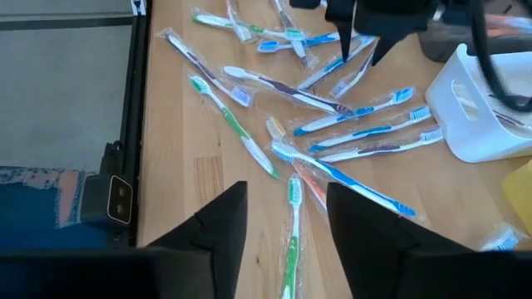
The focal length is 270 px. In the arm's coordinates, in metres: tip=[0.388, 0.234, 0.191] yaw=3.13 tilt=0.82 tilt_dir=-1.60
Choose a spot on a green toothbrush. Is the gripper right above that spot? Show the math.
Green toothbrush: at (200, 84)
Going straight down, the gripper lands at: (269, 249)
Error right in the picture: about -0.094 m
Error up in the picture: about 0.210 m
Picture right, in the arm's axes = (cos(yaw), sin(yaw)) = (cos(3.13), sin(3.13)) = (-1.000, 0.012)
Picture up, in the arm's axes = (-sin(yaw), cos(yaw)) = (-0.012, -1.000)
Move = error right * picture right + error up * picture up = -0.094 * (-1.000, 0.012) + 0.210 * (-0.012, -1.000) = (0.091, -0.211) m
New position = tip + move = (0.388, 0.234) + (0.091, -0.211) = (0.479, 0.023) m
Distance to move = sqrt(0.091^2 + (-0.211)^2) = 0.230 m
Lined up (within 0.02 m)? 0.230 >= 0.02, so no
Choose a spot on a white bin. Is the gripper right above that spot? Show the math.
White bin: at (483, 140)
Going straight down, the gripper lands at: (269, 249)
Error right in the picture: about 0.246 m
Error up in the picture: about 0.115 m
Picture right, in the arm's axes = (cos(yaw), sin(yaw)) = (cos(3.13), sin(3.13)) = (-1.000, 0.012)
Picture up, in the arm's axes = (-sin(yaw), cos(yaw)) = (-0.012, -1.000)
Move = error right * picture right + error up * picture up = 0.246 * (-1.000, 0.012) + 0.115 * (-0.012, -1.000) = (-0.247, -0.112) m
New position = tip + move = (0.388, 0.234) + (-0.247, -0.112) = (0.141, 0.122) m
Distance to move = sqrt((-0.247)^2 + (-0.112)^2) = 0.271 m
Lined up (within 0.02 m)? 0.271 >= 0.02, so no
